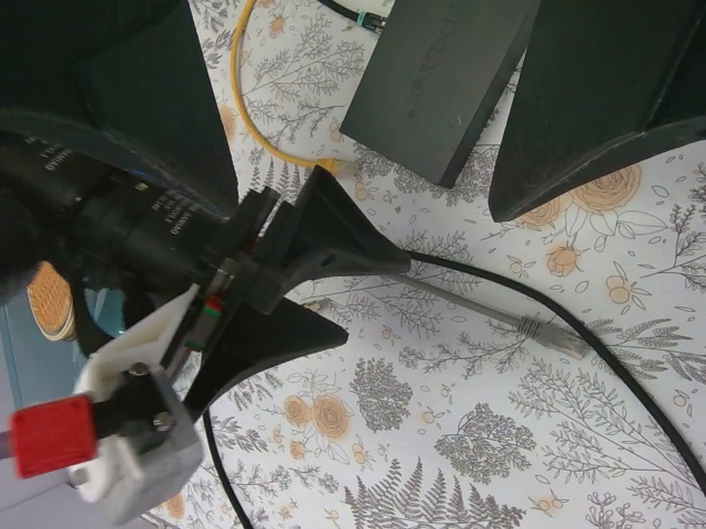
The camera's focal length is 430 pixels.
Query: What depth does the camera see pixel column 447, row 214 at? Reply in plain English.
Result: I'd say 32.3 cm.
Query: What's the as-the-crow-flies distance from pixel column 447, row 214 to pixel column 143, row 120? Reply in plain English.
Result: That's roughly 26.1 cm.
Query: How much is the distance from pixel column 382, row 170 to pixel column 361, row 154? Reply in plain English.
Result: My estimate is 2.5 cm.
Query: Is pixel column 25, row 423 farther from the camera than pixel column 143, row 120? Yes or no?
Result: Yes
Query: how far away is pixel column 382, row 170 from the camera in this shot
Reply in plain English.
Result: Looks like 35.3 cm.
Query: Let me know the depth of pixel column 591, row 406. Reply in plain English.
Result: 27.4 cm, roughly.
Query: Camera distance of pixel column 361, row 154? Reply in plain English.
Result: Around 36.4 cm.
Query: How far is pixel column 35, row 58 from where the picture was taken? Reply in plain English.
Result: It's 5.8 cm away.
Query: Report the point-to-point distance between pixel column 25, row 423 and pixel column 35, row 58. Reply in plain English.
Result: Estimated: 9.3 cm.
